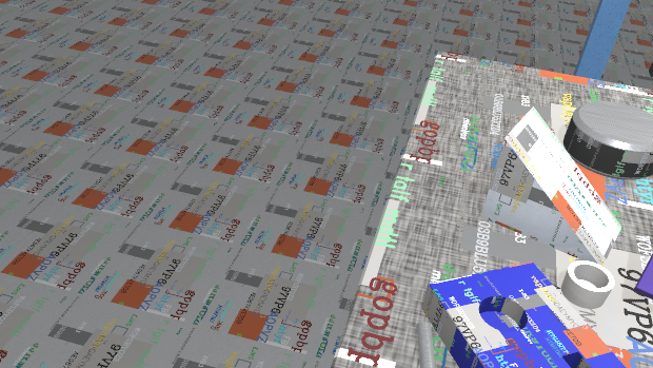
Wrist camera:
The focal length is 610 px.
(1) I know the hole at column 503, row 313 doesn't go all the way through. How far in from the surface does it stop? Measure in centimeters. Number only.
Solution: 1.4
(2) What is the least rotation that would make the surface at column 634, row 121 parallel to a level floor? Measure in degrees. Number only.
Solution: 0
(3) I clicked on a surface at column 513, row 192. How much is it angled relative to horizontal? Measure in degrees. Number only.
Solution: 90
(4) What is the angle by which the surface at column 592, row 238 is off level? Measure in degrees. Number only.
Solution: 37
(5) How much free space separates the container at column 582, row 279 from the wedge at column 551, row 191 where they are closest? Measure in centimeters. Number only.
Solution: 2.0
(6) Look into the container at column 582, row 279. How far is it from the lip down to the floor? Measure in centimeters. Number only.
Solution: 1.4
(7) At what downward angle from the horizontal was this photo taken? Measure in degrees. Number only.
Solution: 35
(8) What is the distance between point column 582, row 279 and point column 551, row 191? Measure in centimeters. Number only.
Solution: 6.6
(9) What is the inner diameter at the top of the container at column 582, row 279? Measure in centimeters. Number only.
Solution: 2.2
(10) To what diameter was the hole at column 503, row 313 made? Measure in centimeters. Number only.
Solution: 2.9
